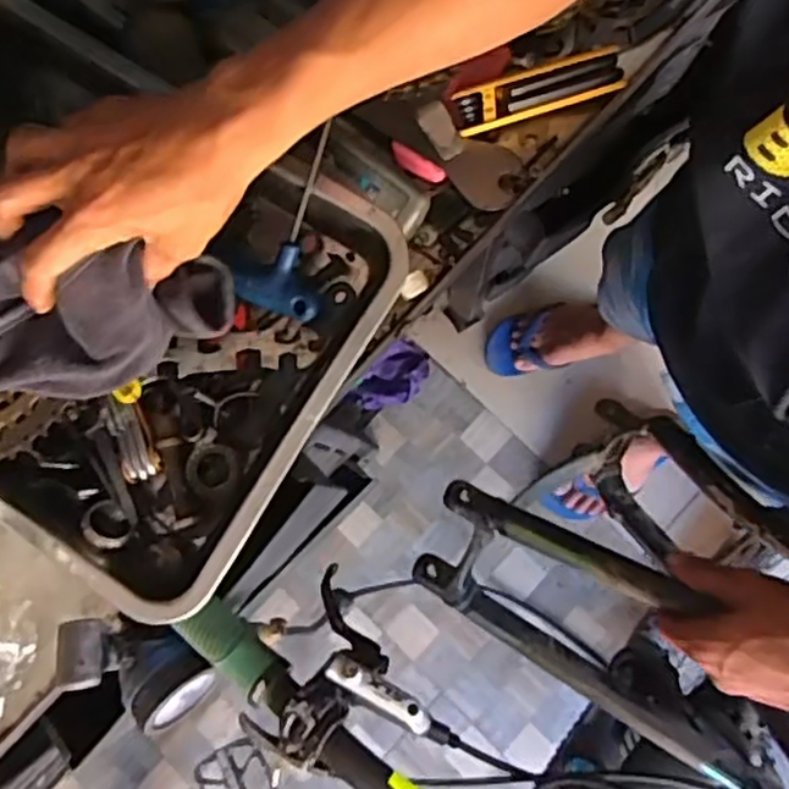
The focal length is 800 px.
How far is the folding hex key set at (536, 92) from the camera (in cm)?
59.2
